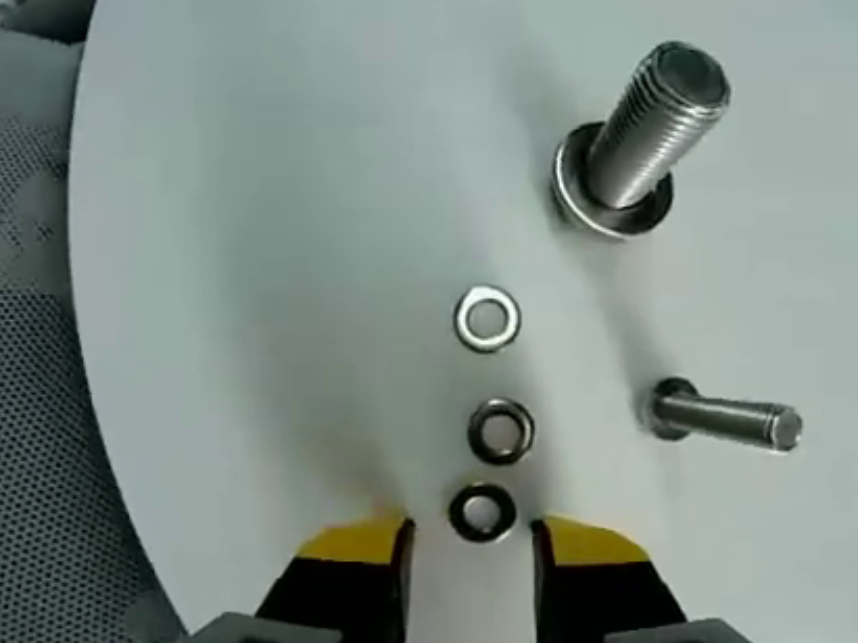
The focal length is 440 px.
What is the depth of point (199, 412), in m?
0.128
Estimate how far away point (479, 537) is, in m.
0.123
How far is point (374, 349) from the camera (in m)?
0.129
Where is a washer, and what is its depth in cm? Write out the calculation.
Position in the image: (485, 295)
Edges: (454, 319), (520, 319)
Span in the image = 520 - 454 = 66 px
Actual span: about 1.9 cm
Distance from the camera = focal length * actual span / span in the image = 440 * 1.9 / 66 = 12.7 cm
